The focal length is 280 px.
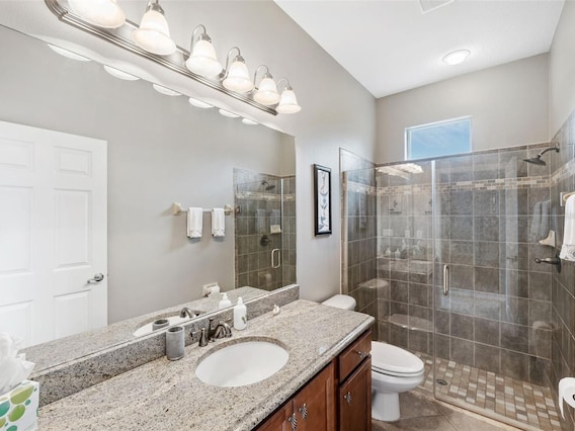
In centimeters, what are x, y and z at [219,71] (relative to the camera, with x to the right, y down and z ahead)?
(-33, -69, 135)

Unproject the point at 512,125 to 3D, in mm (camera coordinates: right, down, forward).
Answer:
(2111, -842, 2764)

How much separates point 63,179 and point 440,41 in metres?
2.77

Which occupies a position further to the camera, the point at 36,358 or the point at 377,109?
the point at 377,109

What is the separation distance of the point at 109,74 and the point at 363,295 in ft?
9.00

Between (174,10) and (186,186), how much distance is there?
31.8 inches

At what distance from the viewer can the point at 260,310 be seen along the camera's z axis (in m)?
1.67

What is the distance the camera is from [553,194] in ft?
7.67

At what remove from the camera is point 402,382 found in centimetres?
189

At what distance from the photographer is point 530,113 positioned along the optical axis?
2684 millimetres

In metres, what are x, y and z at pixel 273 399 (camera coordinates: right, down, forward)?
(-0.04, 0.58, 0.90)

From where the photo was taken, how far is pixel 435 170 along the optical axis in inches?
112

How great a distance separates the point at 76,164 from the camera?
0.97m

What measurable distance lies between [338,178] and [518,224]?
1.60m

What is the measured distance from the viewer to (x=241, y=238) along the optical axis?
1.62 meters

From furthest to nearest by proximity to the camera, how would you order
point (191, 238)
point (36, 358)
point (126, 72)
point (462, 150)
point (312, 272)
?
point (462, 150)
point (312, 272)
point (191, 238)
point (126, 72)
point (36, 358)

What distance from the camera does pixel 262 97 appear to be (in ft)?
5.46

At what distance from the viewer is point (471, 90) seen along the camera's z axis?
2929mm

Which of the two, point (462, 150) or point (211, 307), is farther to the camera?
point (462, 150)

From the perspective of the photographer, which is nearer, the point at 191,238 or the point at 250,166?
the point at 191,238

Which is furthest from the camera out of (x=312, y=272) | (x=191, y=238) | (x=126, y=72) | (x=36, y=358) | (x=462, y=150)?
(x=462, y=150)

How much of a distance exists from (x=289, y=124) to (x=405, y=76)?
5.55 feet

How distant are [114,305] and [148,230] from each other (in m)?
0.32
